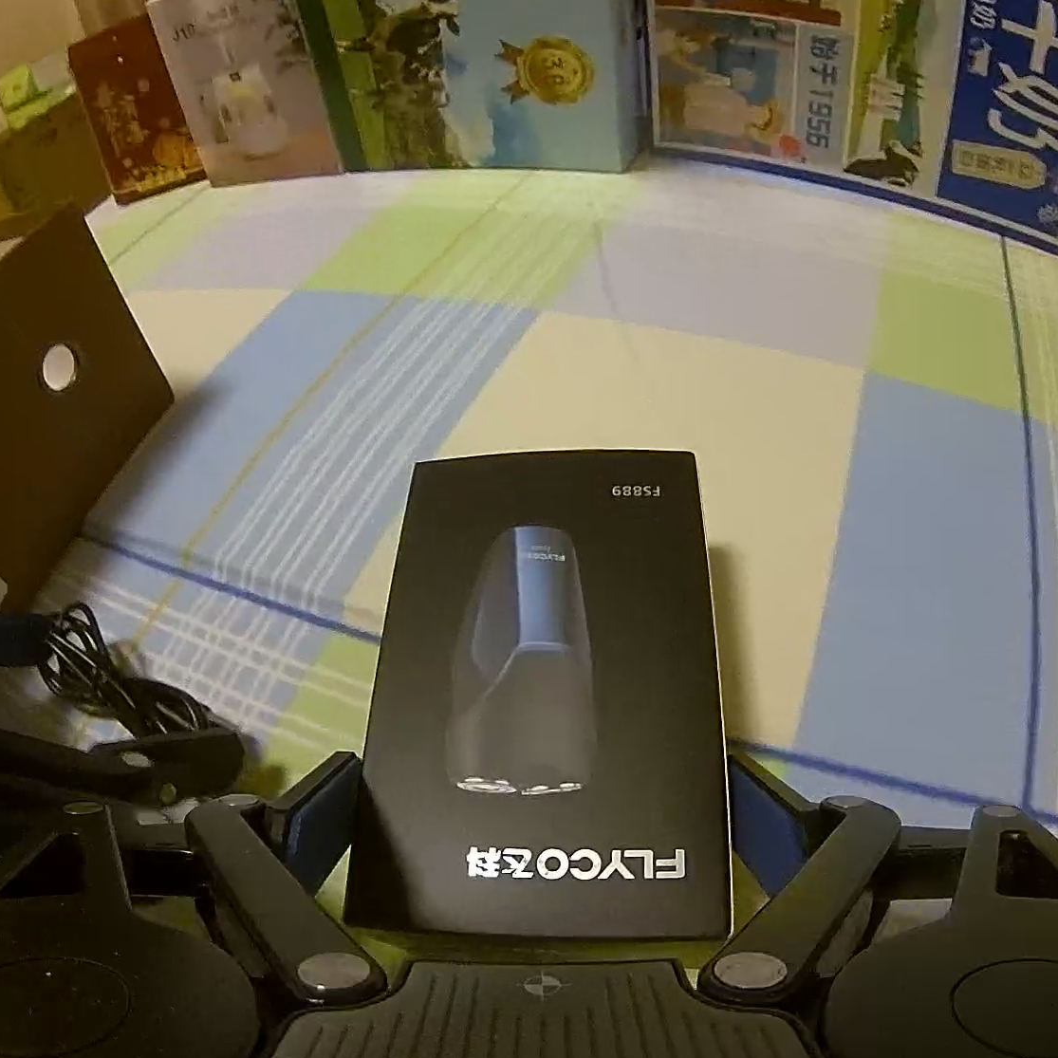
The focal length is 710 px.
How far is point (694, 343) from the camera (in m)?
0.283
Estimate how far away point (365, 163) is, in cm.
42.1
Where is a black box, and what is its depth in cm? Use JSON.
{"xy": [545, 768], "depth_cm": 12.5}
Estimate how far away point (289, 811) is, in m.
0.104
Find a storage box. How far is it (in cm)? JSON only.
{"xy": [229, 27], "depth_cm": 33.4}
